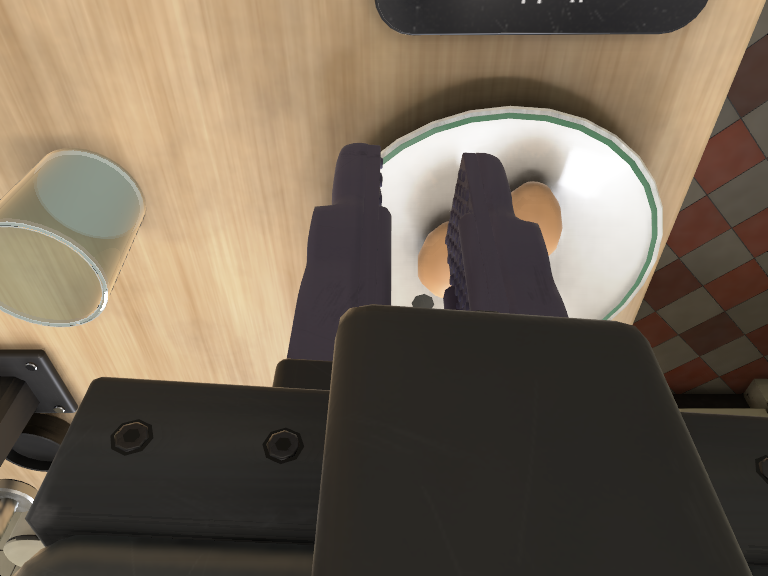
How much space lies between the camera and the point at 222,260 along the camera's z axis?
16.96 inches

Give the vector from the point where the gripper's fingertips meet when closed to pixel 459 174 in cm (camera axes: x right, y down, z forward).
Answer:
(1.1, -0.3, -1.1)

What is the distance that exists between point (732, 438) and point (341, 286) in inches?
2.51

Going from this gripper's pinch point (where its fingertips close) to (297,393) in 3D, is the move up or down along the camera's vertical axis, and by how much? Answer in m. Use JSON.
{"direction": "down", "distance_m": 0.039}

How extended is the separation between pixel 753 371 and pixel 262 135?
1.993 metres

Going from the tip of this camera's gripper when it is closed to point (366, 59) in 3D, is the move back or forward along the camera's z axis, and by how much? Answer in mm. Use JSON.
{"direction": "forward", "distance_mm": 173}

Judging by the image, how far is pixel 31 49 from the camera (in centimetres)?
32.6

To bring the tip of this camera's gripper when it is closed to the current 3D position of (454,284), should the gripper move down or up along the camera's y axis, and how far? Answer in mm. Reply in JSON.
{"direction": "down", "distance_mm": 25}

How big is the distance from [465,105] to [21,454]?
0.551 m

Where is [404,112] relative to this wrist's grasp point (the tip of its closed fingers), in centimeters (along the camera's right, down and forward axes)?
(0.4, -8.1, 19.5)

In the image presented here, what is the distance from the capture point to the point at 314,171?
37.9 centimetres

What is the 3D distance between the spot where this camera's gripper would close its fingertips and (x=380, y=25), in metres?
0.200

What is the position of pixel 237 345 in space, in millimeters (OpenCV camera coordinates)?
(-126, 49, 495)

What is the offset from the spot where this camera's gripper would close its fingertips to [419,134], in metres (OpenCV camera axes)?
(0.011, -0.060, 0.167)

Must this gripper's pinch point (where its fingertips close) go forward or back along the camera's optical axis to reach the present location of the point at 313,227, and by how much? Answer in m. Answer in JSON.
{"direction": "back", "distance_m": 0.039}

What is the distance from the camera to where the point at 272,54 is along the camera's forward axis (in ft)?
1.074

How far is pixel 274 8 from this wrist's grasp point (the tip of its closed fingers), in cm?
21.0

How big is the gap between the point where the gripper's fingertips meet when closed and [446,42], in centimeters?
20.2

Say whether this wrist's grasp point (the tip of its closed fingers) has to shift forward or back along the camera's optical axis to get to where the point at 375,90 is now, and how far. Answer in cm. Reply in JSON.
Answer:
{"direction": "forward", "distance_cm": 18.5}

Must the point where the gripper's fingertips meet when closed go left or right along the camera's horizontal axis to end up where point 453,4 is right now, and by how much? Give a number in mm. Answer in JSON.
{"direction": "right", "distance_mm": 27}
